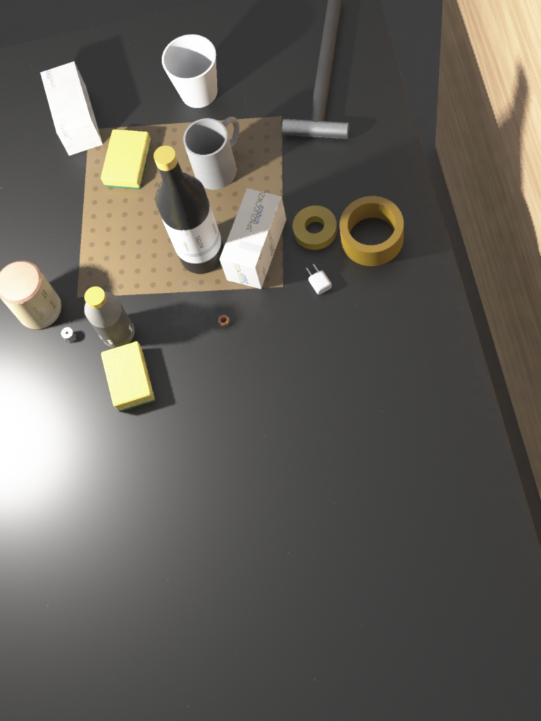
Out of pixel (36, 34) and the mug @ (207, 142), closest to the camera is the mug @ (207, 142).
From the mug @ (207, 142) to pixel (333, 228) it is 0.9 ft.
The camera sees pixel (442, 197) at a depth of 8.3 ft.
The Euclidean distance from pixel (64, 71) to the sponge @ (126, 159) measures 0.6 ft.
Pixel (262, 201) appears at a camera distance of 5.5 ft.
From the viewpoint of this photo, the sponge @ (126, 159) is 5.9 ft away.
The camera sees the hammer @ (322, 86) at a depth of 6.0 ft.
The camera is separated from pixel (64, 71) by 6.0 ft.
